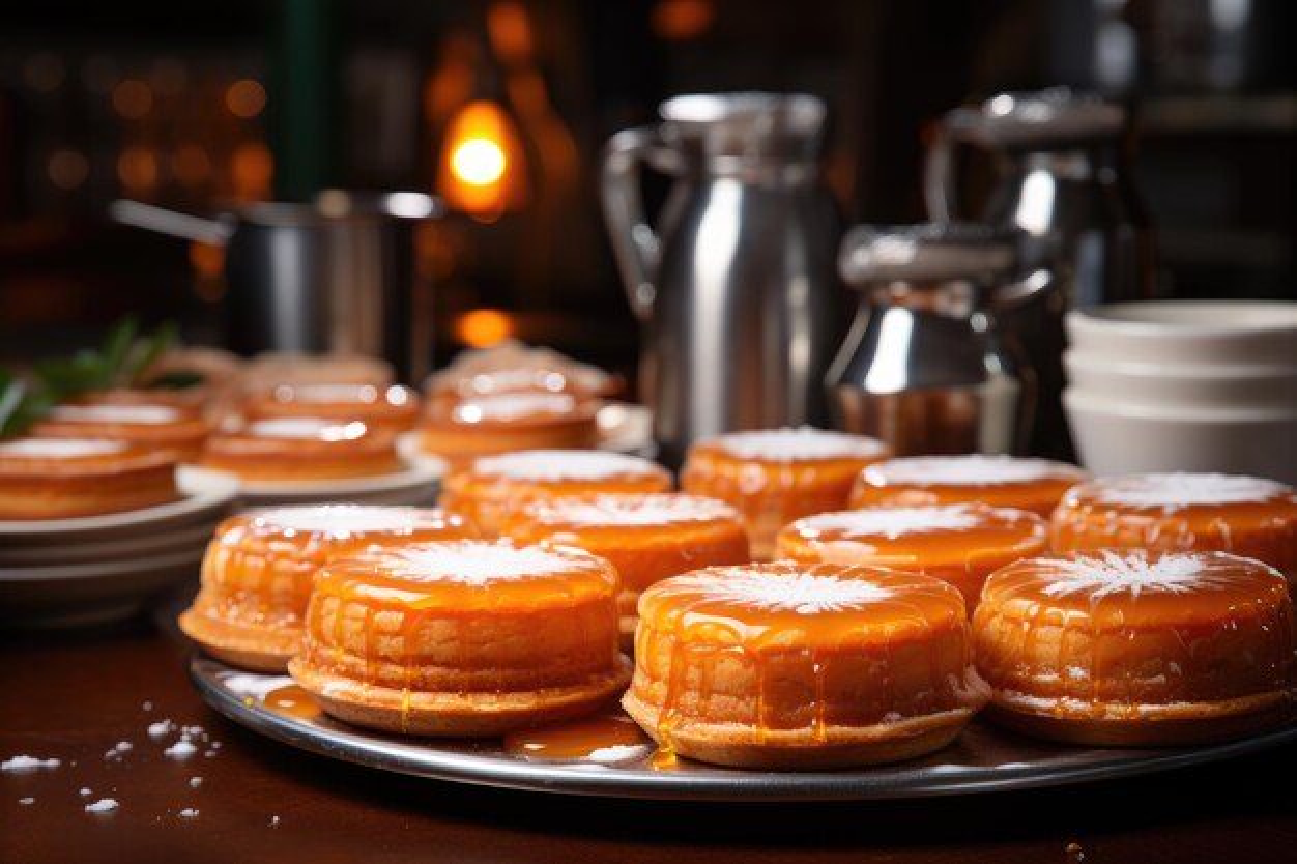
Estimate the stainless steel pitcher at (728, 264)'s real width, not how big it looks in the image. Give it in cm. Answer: 12.3 cm
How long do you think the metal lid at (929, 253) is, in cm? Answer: 9.5 cm
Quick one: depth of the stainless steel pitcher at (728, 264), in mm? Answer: 1690 mm
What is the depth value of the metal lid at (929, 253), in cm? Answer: 152.1 cm
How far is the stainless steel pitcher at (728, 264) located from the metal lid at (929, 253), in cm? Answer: 19.6 cm
